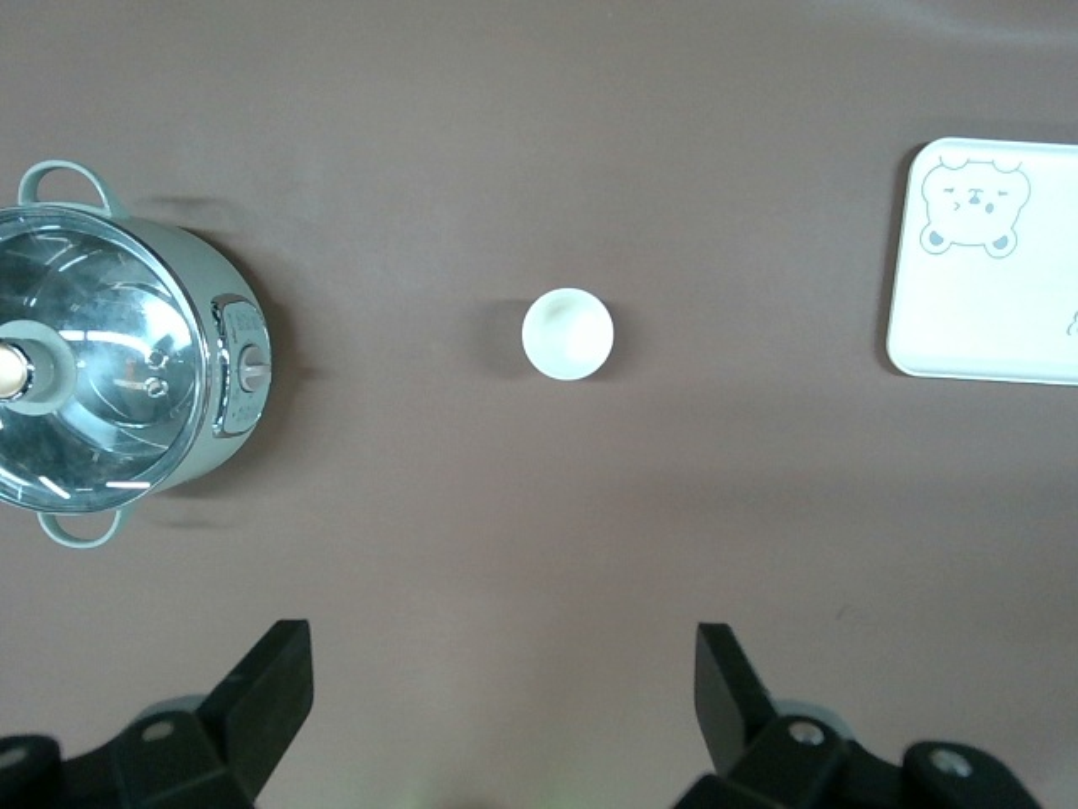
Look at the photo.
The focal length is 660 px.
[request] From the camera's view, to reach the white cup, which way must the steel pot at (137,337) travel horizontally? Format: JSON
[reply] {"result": "right"}
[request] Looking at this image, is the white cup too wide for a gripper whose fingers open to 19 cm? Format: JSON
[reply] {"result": false}
